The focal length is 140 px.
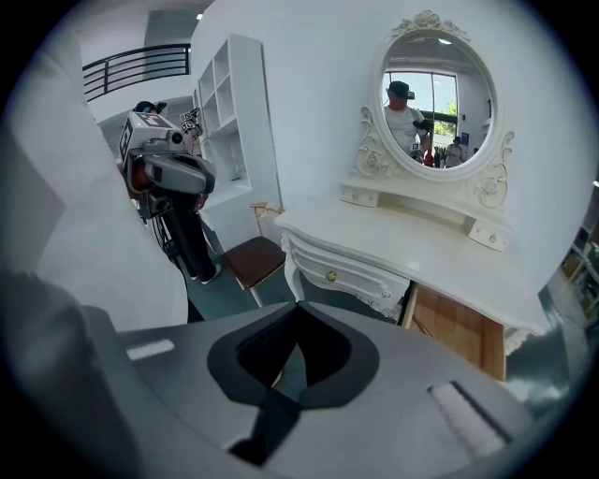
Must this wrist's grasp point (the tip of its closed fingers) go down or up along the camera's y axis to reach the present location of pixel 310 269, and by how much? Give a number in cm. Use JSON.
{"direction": "down", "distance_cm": 5.4}

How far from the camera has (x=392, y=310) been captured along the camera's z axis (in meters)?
0.338

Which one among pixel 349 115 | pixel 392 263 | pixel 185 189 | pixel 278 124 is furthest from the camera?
pixel 278 124

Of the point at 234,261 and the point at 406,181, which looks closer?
the point at 406,181

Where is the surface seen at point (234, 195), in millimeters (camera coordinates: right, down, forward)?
(-420, -266, 848)

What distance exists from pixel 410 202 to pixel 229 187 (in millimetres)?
1220

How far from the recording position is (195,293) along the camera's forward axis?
42.91 inches

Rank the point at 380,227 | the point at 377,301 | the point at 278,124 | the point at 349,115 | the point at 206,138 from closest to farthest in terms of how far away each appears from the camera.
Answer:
the point at 377,301 → the point at 380,227 → the point at 349,115 → the point at 278,124 → the point at 206,138

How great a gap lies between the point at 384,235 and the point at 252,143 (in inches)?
36.69

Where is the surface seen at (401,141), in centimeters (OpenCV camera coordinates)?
(42.1, -39.1, 43.6)

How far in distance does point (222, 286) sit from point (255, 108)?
142.9 centimetres

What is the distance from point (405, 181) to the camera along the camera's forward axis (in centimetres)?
47.8

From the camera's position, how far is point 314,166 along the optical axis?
79.2 cm

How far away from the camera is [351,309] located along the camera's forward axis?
900 millimetres

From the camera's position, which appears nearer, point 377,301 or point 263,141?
point 377,301

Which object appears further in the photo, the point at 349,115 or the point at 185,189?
the point at 349,115

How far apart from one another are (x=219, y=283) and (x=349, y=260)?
1257mm

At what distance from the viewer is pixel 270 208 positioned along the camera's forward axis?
860 millimetres

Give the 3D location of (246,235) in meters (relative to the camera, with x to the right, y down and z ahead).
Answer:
(-0.389, -0.013, 1.002)

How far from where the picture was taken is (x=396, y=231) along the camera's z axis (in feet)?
1.278

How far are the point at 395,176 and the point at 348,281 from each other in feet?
1.573

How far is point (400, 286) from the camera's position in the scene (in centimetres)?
28.8

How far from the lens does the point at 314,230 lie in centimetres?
43.4

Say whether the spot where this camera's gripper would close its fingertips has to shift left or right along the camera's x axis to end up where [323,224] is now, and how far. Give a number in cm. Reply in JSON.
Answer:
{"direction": "right", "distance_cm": 8.6}

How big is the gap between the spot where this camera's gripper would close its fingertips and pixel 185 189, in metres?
0.166

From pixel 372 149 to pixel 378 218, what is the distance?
0.312 metres

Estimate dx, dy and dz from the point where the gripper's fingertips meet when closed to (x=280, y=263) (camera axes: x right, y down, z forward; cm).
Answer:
(-10.4, 10.1, 70.3)
